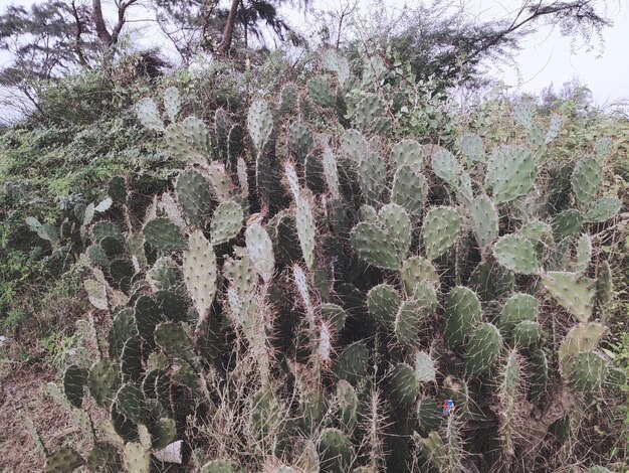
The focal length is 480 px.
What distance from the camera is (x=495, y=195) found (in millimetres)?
2455

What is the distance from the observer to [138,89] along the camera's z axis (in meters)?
5.49

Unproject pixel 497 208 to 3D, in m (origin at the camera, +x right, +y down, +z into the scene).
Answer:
(1.05, -0.16, 2.74)

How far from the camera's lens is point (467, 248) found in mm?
2545

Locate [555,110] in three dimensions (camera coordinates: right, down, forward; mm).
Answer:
(2366, -1240, 4688)

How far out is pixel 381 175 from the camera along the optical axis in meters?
2.65

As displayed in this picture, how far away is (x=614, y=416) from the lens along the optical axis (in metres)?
2.14

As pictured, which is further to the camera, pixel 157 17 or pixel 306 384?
pixel 157 17

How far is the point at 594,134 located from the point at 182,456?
3495 millimetres

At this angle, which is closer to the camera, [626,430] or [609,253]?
[626,430]

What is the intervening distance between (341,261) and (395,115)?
199cm

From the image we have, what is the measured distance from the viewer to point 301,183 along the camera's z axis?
10.0ft

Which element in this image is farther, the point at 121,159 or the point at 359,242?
the point at 121,159

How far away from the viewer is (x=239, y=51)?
6898mm

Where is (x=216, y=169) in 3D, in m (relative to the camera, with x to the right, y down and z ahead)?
(-0.57, -0.39, 2.76)

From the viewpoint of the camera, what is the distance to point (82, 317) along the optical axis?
346cm

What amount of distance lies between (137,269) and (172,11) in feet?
23.8

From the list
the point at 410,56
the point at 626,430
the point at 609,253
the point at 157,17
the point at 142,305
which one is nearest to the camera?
the point at 626,430

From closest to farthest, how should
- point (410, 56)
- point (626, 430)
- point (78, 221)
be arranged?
point (626, 430), point (78, 221), point (410, 56)

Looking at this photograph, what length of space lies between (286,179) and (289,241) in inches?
20.6

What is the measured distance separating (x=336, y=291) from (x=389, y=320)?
0.34m

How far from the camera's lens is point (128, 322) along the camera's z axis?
2494 mm

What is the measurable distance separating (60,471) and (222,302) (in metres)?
0.99
